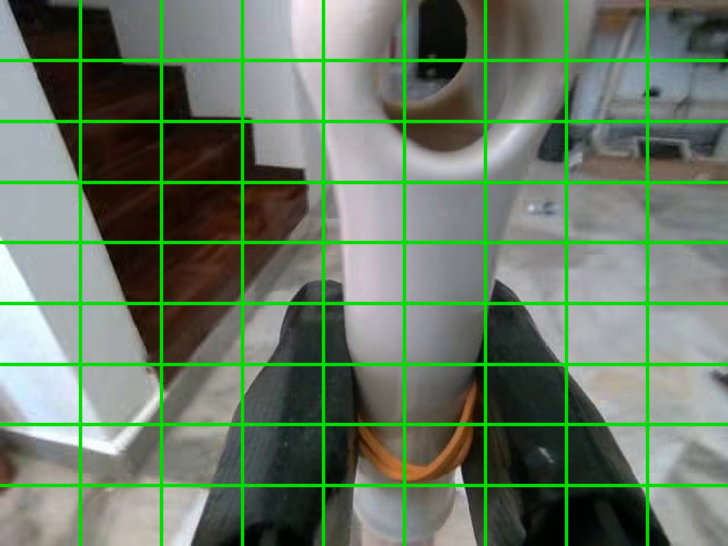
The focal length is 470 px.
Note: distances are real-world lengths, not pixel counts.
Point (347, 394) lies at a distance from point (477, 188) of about 3.6 centimetres.
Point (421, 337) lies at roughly 6.2 centimetres from the camera.
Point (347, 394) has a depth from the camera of 6.3 centimetres.
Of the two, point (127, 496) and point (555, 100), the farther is point (127, 496).
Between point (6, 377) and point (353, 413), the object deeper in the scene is point (6, 377).
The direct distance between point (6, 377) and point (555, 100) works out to 102.2 centimetres.
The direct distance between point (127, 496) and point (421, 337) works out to 101.5 centimetres.
